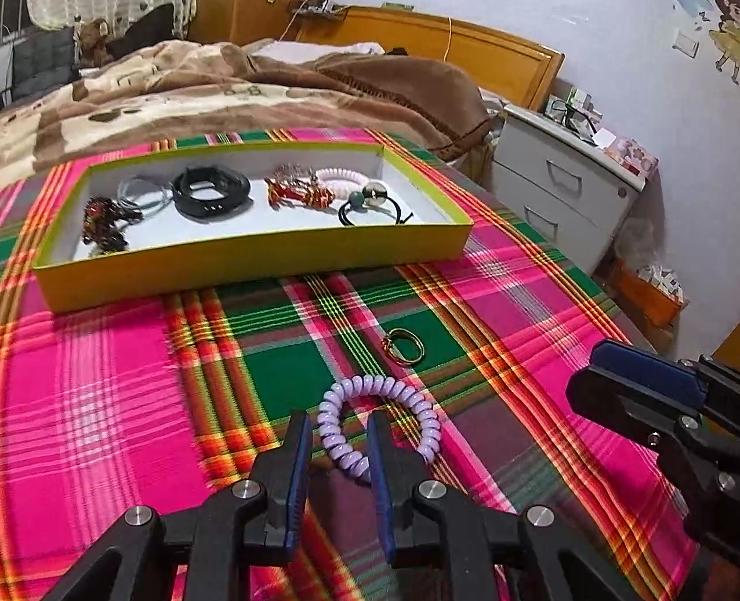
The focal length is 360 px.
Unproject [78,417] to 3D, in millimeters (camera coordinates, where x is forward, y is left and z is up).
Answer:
(111, 127, -49)

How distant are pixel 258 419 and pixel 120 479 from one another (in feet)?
0.21

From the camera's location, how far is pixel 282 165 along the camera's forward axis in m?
0.30

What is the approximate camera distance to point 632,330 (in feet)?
0.88

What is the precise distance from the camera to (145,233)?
0.21 metres

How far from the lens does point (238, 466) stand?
0.12 metres

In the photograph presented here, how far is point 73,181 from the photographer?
252mm

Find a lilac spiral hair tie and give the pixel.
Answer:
(330, 422)

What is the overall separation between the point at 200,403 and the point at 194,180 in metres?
0.21

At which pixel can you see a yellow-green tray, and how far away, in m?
[254,265], 0.190 m

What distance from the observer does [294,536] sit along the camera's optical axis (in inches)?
2.55

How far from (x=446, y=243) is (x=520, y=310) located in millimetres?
71

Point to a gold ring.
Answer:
(403, 346)

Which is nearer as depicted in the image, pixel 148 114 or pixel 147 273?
pixel 147 273

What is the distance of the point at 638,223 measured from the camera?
0.86 m

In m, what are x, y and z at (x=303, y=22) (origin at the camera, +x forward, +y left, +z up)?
(1.581, 0.340, 1.629)

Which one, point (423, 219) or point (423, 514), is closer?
point (423, 514)

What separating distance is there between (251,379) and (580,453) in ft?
0.58

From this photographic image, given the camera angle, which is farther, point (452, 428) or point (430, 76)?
point (430, 76)

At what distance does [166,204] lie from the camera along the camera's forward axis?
9.39 inches
